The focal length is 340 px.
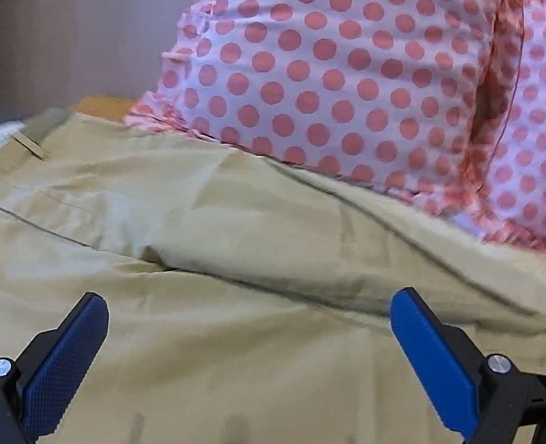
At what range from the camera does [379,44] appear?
375mm

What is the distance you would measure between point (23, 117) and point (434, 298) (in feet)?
2.68

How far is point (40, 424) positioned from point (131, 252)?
180mm

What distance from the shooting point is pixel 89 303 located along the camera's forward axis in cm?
9.7

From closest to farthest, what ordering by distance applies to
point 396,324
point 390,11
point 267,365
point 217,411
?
1. point 396,324
2. point 217,411
3. point 267,365
4. point 390,11

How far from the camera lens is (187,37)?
0.45m

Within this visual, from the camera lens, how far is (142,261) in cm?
22.3

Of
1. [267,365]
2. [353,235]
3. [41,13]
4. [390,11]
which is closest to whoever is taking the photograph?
[267,365]

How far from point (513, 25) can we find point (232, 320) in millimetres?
575

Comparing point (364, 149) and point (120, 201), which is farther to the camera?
point (364, 149)

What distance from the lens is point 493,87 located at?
451 millimetres

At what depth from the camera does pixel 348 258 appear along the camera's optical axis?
0.880ft

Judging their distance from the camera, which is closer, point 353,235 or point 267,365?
point 267,365

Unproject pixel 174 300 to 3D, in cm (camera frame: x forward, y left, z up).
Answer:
(20.6, 6.2, -5.0)

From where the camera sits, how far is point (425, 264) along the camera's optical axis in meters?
0.29

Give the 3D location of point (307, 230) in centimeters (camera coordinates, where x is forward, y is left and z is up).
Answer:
(31.0, -3.1, -0.8)

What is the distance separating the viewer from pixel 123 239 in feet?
0.77

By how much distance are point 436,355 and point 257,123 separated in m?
0.38

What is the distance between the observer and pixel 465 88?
0.40 m

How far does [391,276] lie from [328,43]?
291 mm

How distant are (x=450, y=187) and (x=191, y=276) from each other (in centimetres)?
37.3

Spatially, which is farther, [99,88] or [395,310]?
[99,88]

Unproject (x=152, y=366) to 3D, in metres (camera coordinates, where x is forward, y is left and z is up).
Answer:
(0.165, 0.064, -0.080)
